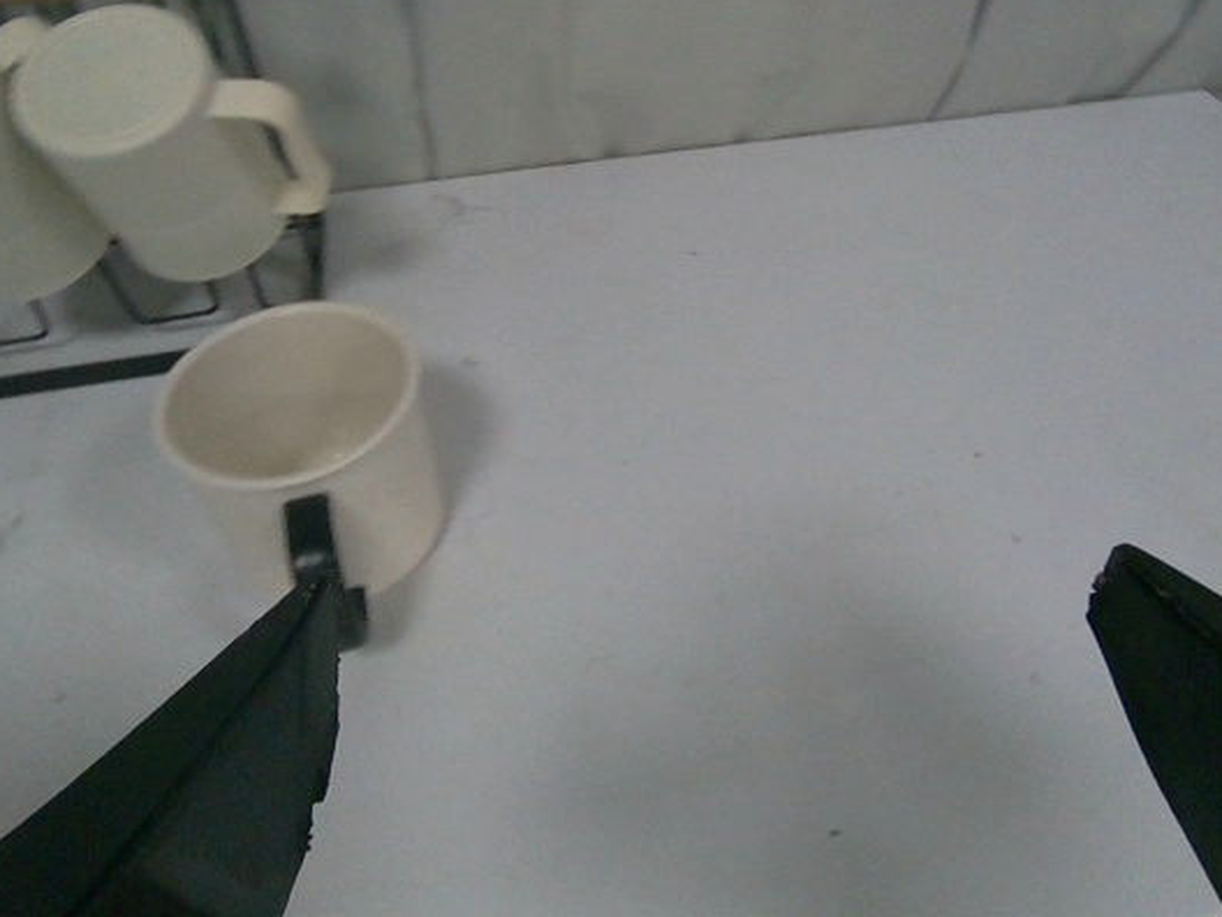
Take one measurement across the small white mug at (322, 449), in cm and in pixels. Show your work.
Actual size ~ 8.3 cm
Edges: (183, 473), (427, 432)
Size in pixels = sqrt((427 - 183)**2 + (473 - 432)**2) = 247 px
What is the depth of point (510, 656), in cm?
35.2
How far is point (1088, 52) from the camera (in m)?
0.605
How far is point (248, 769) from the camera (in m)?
0.078
